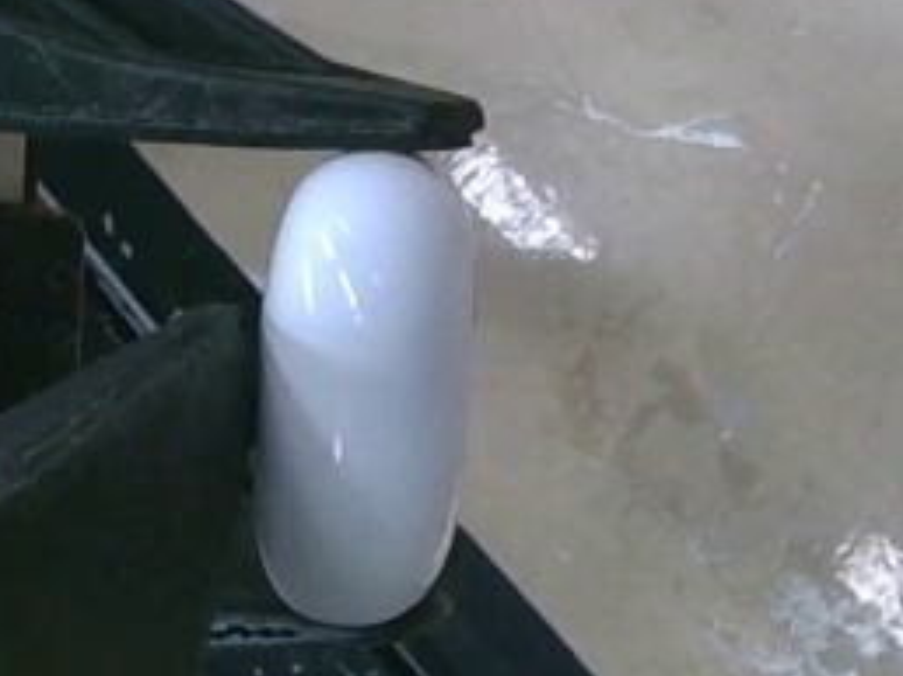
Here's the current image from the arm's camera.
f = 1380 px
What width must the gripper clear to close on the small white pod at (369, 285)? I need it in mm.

23 mm

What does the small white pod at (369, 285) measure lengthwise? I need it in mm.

52 mm

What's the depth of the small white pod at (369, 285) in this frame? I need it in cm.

14.3 cm

